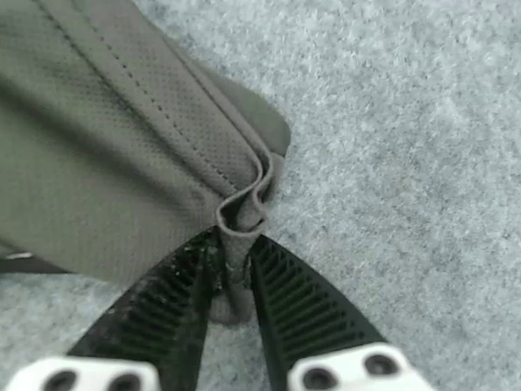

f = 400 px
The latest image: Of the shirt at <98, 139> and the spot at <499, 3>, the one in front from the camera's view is the shirt at <98, 139>.
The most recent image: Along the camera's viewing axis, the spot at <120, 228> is 0.117 meters out.
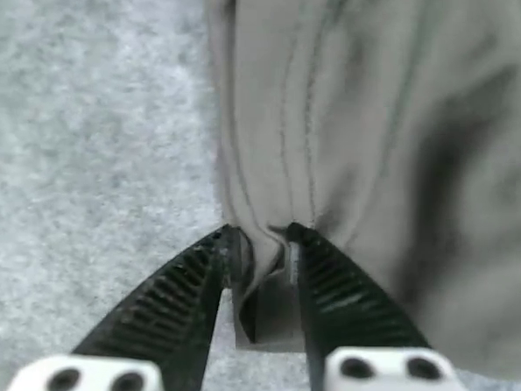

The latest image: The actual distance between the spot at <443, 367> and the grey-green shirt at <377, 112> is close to 0.060 meters.
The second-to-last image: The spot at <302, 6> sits 0.126 meters from the camera.
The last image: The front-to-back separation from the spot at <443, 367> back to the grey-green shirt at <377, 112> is 0.029 meters.
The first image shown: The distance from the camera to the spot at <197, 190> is 0.122 meters.
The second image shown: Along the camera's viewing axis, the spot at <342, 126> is 0.106 meters out.
